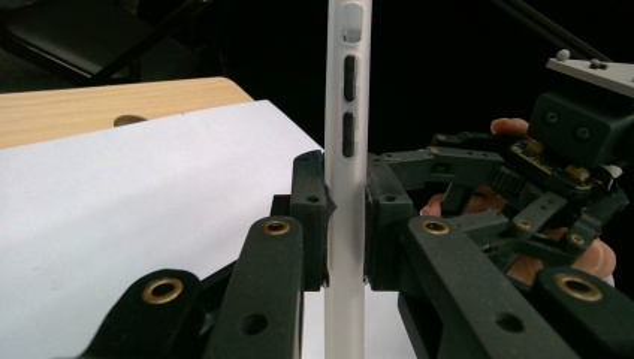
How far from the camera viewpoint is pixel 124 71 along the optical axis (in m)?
0.736

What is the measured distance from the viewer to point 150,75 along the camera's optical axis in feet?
2.754

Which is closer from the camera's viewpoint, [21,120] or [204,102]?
[21,120]

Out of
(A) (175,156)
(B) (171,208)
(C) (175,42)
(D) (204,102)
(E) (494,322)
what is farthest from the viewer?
(C) (175,42)

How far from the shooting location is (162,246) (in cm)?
30.4

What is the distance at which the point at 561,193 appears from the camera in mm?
179

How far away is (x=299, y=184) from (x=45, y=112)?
414 mm

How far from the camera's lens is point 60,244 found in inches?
10.28

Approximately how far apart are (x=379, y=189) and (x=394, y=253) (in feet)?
0.058

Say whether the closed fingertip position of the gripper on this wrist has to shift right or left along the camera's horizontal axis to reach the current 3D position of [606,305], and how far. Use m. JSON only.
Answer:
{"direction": "right", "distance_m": 0.039}

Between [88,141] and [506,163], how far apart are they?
0.388 metres

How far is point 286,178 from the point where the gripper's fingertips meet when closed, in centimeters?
35.8

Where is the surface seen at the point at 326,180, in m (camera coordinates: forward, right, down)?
(0.094, 0.003, 0.000)

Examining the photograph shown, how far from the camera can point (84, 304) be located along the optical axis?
24.2cm

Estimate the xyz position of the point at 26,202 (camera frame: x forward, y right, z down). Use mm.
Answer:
(269, -243, 19)

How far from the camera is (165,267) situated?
0.955 feet

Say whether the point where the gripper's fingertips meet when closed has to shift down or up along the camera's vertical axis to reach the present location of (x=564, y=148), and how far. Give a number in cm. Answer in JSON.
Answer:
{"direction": "up", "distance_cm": 2.0}

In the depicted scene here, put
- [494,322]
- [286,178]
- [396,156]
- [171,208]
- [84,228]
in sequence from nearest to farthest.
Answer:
[494,322]
[396,156]
[84,228]
[171,208]
[286,178]

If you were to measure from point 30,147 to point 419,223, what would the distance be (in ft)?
1.227

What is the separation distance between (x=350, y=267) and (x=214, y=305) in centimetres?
4.0

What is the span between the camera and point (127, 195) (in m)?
0.322

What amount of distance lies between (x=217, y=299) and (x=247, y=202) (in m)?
0.333

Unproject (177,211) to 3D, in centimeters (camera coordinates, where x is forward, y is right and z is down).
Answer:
(33.7, -14.5, 3.3)

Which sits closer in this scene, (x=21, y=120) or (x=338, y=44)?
(x=338, y=44)

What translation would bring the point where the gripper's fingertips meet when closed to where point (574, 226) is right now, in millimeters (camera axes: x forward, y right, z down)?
(45, 116, 21)

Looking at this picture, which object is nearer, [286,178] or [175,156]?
[175,156]

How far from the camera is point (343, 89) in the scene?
0.291 ft
